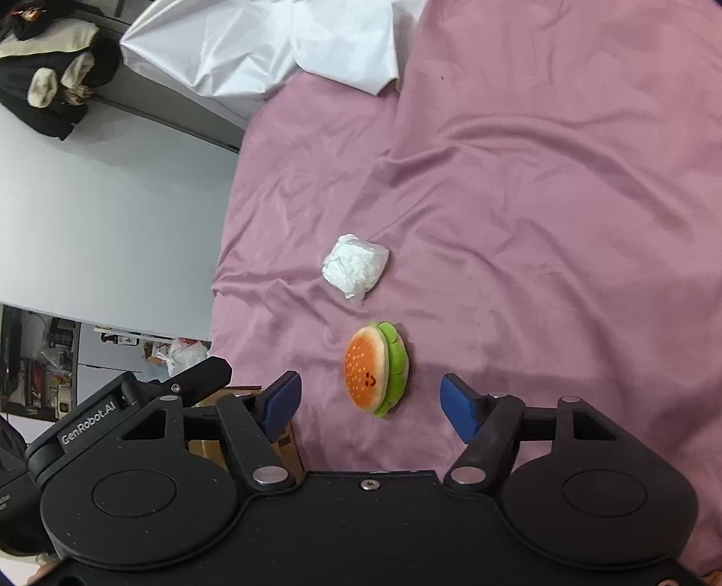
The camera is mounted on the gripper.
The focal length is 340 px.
Given the spot at [148, 482] and the plush hamburger at [377, 368], the farther one from the lens is the plush hamburger at [377, 368].
The z-distance from the camera to the spot at [325, 150] is 13.3 inches.
The spot at [279, 188] sits deeper in the scene than the spot at [549, 391], by 9.7 inches.
The spot at [219, 349] has a depth from the camera of 17.5 inches.
The plush hamburger at [377, 368] and the spot at [279, 188] sit about 11.2 inches from each other.
Seen from the camera, the spot at [457, 224] lies at a depth of 8.3 inches.
The spot at [410, 53] is at a depth of 10.0 inches.
The Euclidean distance from the spot at [219, 349] to the spot at [148, 482] measures 17.1 inches.
